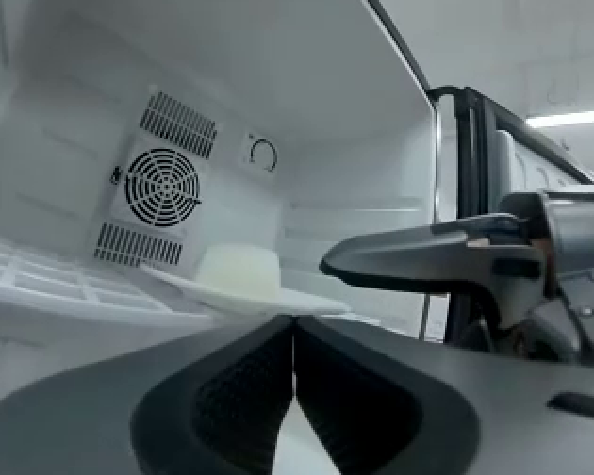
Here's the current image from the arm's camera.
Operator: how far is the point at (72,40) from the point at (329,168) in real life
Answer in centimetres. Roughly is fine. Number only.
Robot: 32
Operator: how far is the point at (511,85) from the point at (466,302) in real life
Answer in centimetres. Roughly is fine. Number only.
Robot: 416
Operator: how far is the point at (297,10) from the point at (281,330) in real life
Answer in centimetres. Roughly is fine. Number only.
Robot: 22
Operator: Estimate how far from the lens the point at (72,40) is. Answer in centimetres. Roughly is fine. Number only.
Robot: 18
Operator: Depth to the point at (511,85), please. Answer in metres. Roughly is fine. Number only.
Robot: 2.83
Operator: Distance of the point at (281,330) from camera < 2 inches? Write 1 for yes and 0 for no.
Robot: 0
